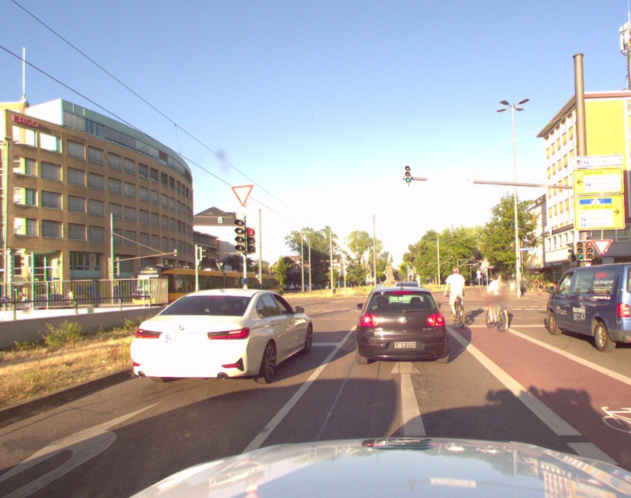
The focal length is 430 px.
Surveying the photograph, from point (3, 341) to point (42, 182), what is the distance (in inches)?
2132

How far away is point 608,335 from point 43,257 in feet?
225

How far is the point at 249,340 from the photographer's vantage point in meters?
6.20

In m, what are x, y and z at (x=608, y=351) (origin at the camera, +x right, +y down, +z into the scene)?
(6.27, 2.16, 8.08)

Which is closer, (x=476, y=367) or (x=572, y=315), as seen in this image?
(x=476, y=367)

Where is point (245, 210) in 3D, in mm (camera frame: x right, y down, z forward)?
(-2117, -1208, 14827)

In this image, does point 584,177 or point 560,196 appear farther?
point 560,196

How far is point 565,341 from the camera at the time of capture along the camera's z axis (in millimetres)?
9831

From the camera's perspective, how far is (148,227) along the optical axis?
7266 cm

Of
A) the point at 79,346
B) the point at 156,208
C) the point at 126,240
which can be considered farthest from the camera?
the point at 156,208

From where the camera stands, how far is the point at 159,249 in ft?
246

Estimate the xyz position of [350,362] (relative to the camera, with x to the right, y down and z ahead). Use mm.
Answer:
(725, 2144, 8018)

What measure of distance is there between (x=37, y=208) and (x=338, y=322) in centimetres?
5361

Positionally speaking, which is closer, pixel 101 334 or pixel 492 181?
pixel 101 334

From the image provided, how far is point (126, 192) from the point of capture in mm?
69217

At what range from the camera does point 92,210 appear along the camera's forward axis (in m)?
63.8

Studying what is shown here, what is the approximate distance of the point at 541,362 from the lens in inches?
286

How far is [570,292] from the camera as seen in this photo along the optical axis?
9993mm

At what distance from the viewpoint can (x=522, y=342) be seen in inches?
385

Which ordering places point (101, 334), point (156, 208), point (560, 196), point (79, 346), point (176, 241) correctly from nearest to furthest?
point (79, 346) → point (101, 334) → point (560, 196) → point (156, 208) → point (176, 241)

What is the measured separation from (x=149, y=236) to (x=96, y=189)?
35.1ft

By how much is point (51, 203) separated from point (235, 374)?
2430 inches

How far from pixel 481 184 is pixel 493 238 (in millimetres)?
42000
